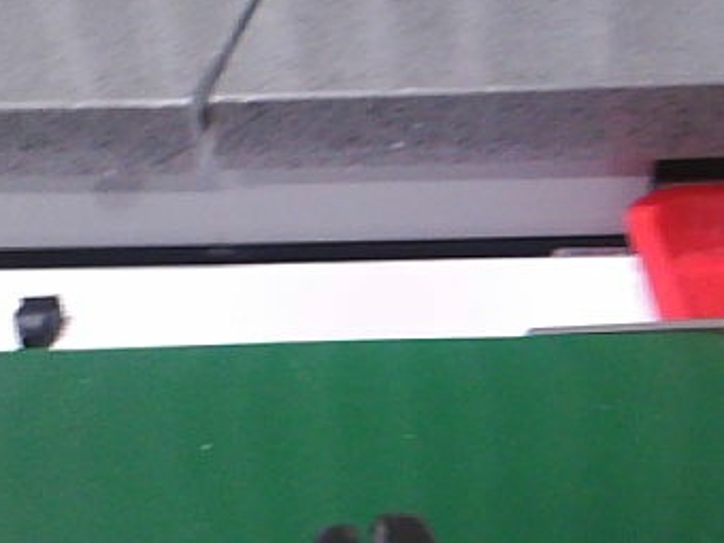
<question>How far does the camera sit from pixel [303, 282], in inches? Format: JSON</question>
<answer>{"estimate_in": 21.3}</answer>
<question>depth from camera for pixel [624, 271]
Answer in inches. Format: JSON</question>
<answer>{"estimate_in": 20.9}</answer>
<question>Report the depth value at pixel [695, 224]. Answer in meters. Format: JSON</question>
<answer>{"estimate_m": 0.527}</answer>
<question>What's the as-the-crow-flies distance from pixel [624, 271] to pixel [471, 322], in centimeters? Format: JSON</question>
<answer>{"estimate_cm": 8.9}</answer>
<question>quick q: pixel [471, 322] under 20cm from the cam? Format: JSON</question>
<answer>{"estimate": false}</answer>
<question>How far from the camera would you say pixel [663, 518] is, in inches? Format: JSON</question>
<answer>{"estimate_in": 11.4}</answer>
